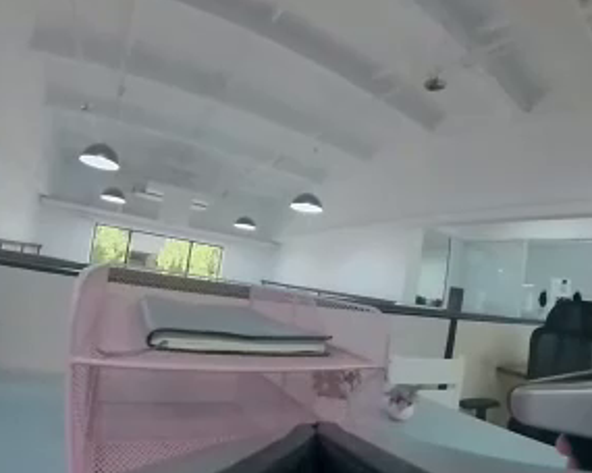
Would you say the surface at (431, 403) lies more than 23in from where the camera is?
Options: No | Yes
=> Yes
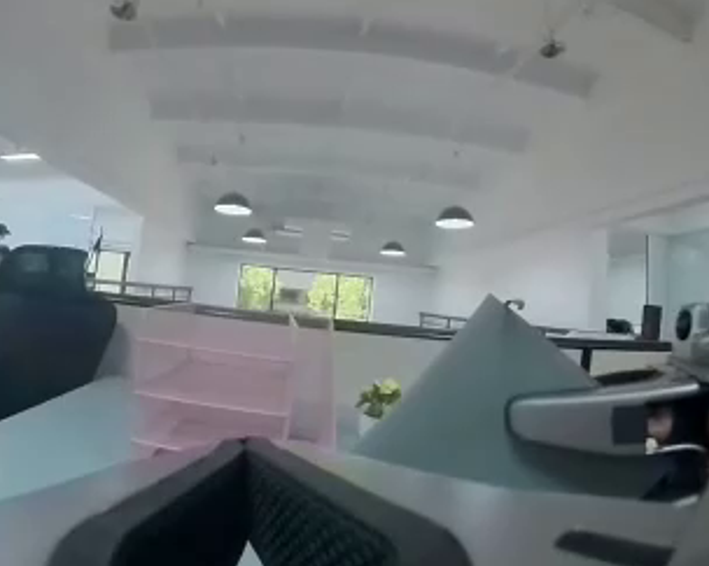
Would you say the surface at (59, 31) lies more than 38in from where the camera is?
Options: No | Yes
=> Yes
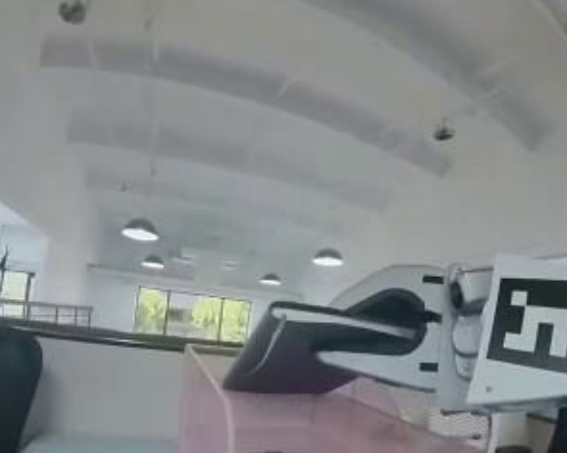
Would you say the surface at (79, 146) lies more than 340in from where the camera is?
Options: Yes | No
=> No
